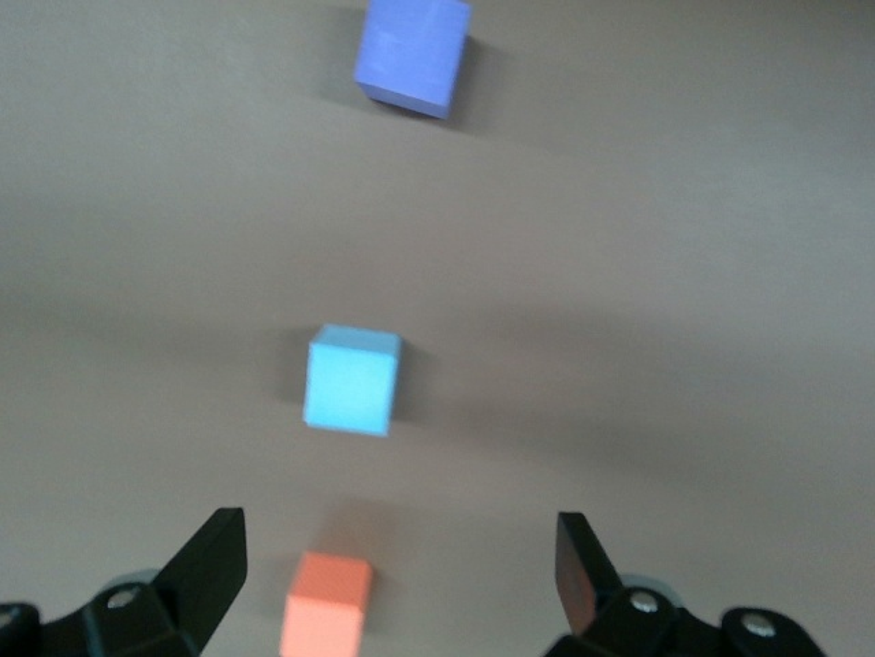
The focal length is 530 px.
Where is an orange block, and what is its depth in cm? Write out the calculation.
Location: (326, 601)
Endpoints: (286, 602), (364, 615)
Size in the image = √((364 − 286)² + (615 − 602)²) = 79 px
True size ≈ 6.5 cm
Distance from the camera = focal length × true size / size in the image = 530 × 6.5 / 79 = 43.6 cm
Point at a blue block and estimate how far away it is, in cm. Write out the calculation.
Location: (412, 37)
Endpoints: (361, 40), (460, 61)
Size in the image = √((460 − 361)² + (61 − 40)²) = 101 px
True size ≈ 6.3 cm
Distance from the camera = focal length × true size / size in the image = 530 × 6.3 / 101 = 33.1 cm
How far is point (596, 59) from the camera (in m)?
0.384
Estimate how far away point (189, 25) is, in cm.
37.4
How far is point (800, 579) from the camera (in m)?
0.499
